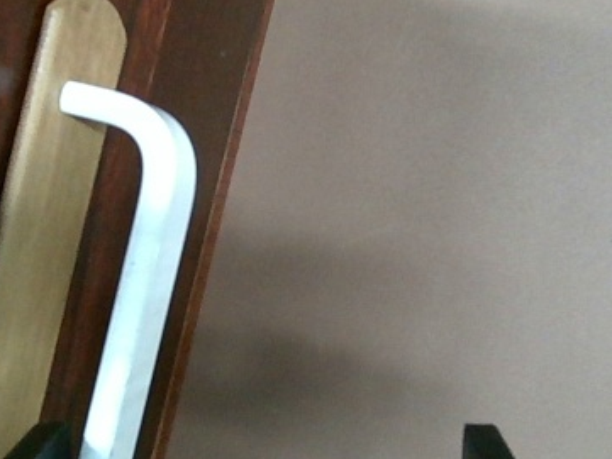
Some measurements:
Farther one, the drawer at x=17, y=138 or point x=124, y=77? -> Probably point x=124, y=77.
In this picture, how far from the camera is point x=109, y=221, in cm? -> Maybe 17 cm.
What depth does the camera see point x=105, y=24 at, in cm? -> It's 15 cm away.
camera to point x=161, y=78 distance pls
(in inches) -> I'd estimate 9 in.
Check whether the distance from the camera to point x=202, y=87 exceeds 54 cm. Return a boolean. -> false
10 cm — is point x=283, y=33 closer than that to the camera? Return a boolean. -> false
